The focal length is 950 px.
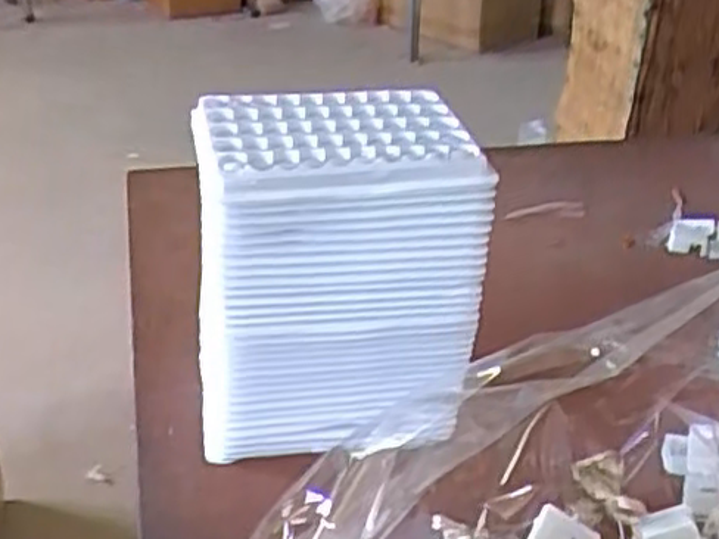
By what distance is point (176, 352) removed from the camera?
561 millimetres

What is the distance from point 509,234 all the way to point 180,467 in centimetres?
33.1

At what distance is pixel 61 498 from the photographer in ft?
4.81

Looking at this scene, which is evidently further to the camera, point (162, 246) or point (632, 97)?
point (632, 97)

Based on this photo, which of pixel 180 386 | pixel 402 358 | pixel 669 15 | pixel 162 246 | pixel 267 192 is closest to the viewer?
pixel 267 192

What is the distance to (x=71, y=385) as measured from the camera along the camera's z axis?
1687 millimetres

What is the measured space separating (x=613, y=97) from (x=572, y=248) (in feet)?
2.61

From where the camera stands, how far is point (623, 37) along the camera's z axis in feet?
4.50

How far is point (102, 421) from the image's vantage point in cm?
161.4

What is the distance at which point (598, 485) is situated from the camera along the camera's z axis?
0.42 metres

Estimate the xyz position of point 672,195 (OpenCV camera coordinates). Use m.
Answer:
(0.250, -0.059, 0.766)

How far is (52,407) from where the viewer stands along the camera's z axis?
163.6cm

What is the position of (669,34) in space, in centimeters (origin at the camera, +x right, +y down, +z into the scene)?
(43.7, -33.1, 134.9)

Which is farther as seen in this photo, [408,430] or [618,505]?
[408,430]

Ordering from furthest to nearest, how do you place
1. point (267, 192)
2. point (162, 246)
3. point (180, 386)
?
point (162, 246) > point (180, 386) > point (267, 192)

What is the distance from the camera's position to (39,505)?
1405 mm

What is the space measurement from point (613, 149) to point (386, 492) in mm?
458

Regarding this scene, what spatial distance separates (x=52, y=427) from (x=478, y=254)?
4.360ft

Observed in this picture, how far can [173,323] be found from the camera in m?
0.58

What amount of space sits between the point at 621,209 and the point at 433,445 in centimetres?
32.7

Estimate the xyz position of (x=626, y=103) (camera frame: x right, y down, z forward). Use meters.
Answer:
(0.399, -0.248, 1.430)

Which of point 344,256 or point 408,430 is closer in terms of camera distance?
point 344,256

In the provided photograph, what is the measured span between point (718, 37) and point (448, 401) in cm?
105.0
